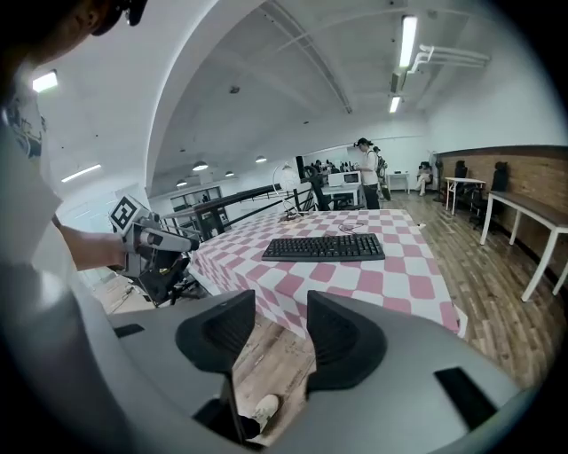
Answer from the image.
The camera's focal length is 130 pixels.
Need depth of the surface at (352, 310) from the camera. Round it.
7 cm
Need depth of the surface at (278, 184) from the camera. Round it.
186 cm
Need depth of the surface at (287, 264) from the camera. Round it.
48 cm
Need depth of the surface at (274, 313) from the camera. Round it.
48 cm
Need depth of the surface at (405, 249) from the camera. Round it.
38 cm
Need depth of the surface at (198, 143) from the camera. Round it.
426 cm
